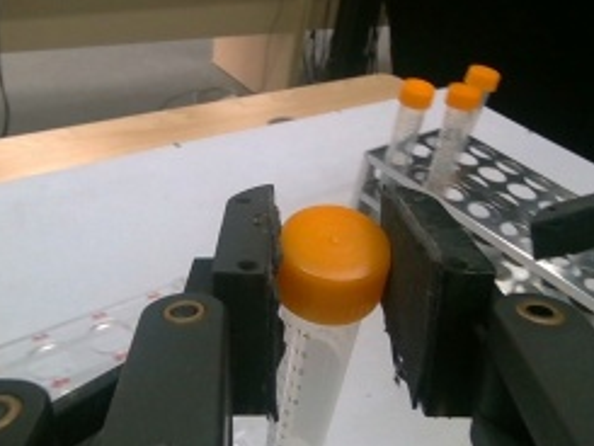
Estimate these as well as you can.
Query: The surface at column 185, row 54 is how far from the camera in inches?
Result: 97.0
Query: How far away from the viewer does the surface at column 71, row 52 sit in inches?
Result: 90.1
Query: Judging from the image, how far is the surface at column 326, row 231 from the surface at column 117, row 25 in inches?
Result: 64.1
